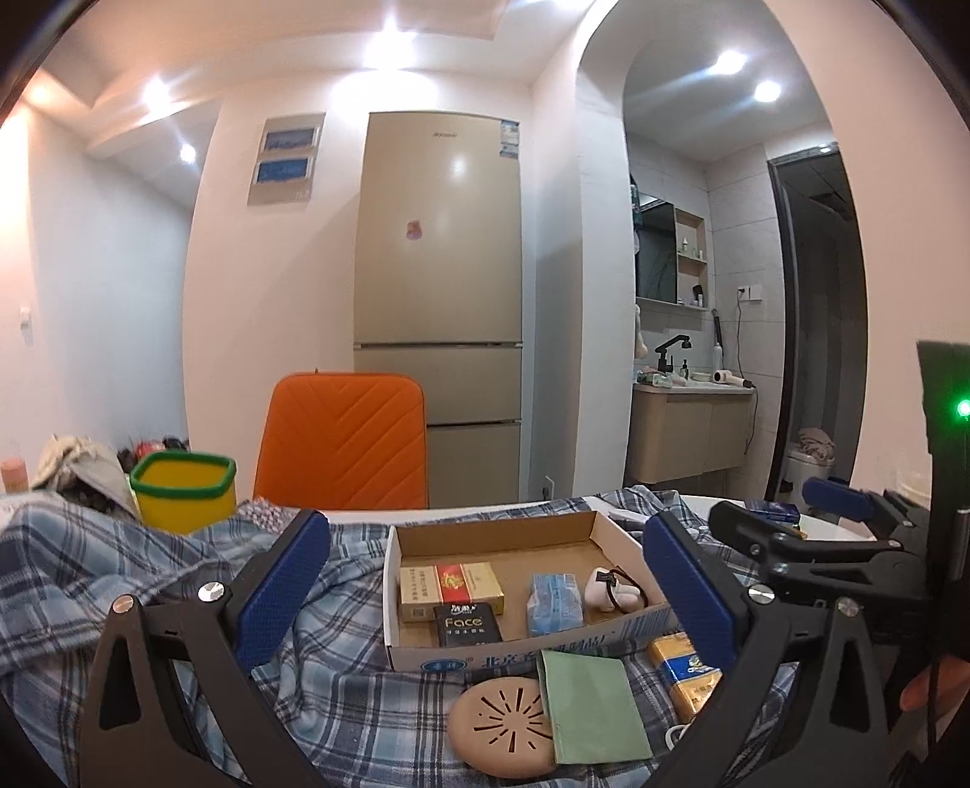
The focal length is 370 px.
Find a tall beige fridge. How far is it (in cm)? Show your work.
Pixel: (439, 228)
Endpoints: (354, 309), (521, 309)
Apparent span = 521 - 354 = 167 px
Real span ≈ 50.8 cm
Depth = focal length * real span / apparent span = 370 * 50.8 / 167 = 112.6 cm
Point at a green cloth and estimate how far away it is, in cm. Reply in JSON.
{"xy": [587, 699], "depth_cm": 17.6}
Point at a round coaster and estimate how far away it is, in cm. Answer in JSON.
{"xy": [510, 707], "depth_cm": 17.7}
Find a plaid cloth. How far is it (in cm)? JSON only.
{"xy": [314, 693], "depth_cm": 17.2}
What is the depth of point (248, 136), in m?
1.191
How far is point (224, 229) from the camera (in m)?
1.267
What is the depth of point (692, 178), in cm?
178.1
